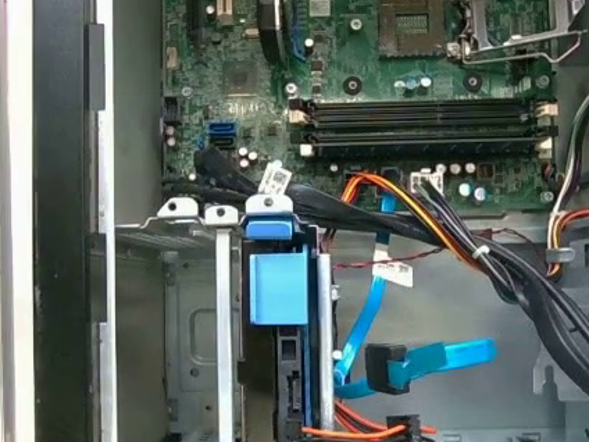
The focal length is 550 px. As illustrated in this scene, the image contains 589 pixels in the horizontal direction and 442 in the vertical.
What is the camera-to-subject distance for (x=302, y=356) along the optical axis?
0.675 feet

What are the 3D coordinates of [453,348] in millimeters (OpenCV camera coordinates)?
(67, 54, 230)

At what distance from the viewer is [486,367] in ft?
1.14

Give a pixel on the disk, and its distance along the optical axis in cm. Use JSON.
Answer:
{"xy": [281, 328], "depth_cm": 20.5}

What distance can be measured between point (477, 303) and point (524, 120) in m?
0.12

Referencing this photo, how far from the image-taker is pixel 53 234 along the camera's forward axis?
19.0 centimetres

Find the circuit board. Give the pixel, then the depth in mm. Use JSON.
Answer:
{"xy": [404, 50], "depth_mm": 353}

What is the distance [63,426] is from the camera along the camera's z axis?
0.599ft

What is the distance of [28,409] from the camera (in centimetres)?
35.7

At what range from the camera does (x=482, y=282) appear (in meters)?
0.36

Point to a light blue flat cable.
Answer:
(404, 357)

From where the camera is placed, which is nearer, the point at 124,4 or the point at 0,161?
the point at 124,4

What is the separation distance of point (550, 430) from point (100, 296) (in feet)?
0.97

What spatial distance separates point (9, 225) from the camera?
0.37 meters

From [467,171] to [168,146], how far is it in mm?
183

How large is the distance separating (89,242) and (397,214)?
166 mm

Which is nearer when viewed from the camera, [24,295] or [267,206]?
[267,206]

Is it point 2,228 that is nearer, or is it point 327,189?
point 327,189

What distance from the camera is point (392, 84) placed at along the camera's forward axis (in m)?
0.35

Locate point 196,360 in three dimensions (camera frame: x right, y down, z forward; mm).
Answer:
(-64, 91, 352)
